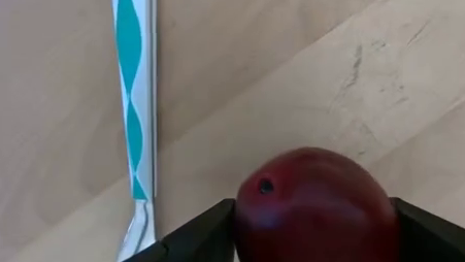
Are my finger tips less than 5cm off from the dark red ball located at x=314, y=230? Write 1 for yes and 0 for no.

1

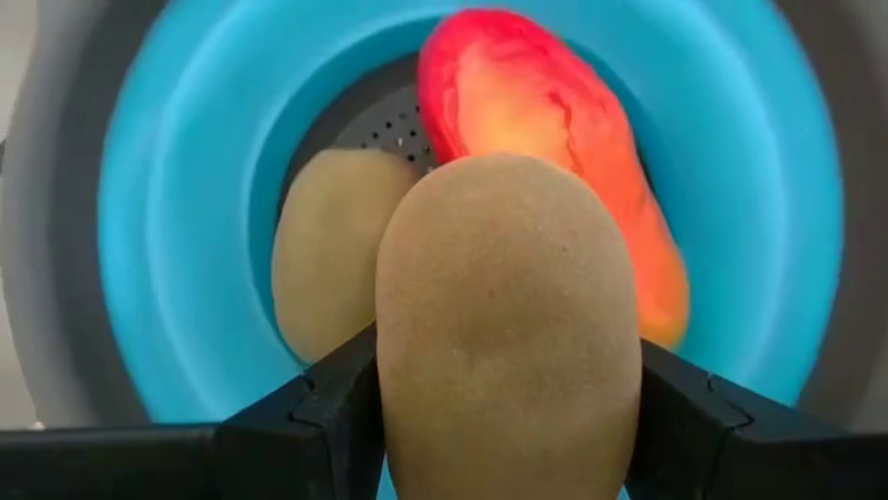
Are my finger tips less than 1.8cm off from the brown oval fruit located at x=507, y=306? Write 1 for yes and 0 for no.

0

